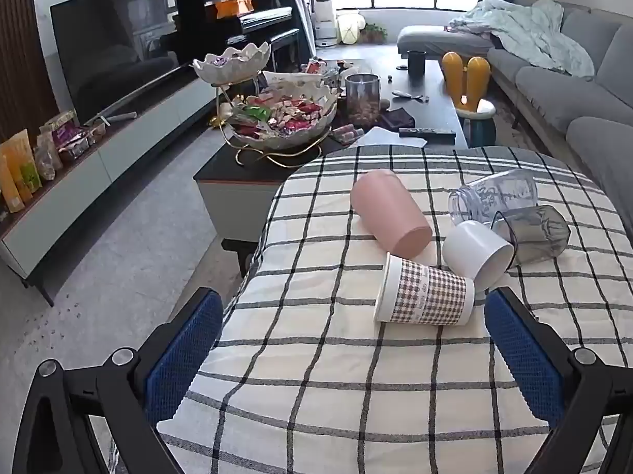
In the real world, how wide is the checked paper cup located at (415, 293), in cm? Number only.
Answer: 5.6
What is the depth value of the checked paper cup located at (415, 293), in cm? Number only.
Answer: 28.4
